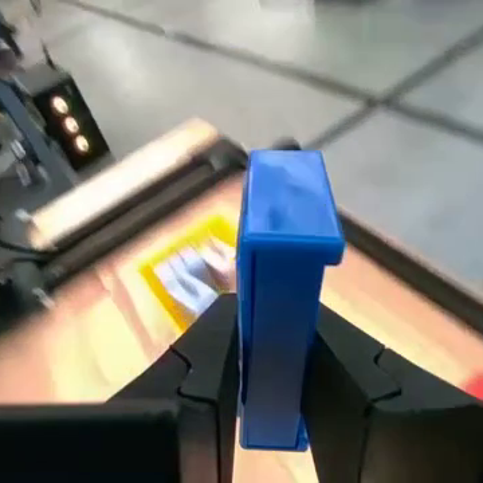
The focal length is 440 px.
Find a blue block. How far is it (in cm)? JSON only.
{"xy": [290, 234], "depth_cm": 7.1}
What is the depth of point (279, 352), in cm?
8.4
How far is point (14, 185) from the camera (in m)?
2.37
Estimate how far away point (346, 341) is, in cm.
7.7
